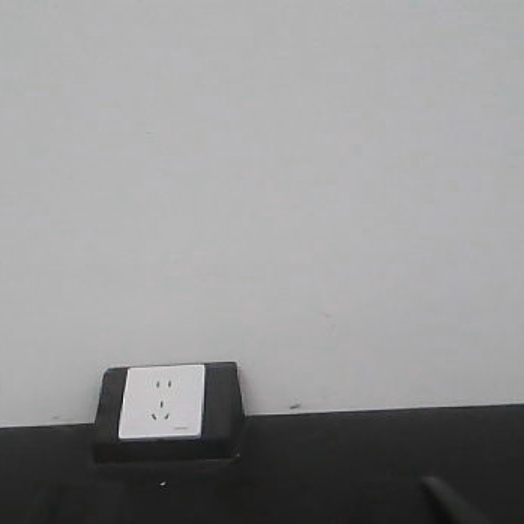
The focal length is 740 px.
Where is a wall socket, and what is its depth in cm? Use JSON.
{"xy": [162, 401], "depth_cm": 77.7}
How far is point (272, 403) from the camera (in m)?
0.822
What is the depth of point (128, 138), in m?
0.728
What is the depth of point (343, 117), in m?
0.699
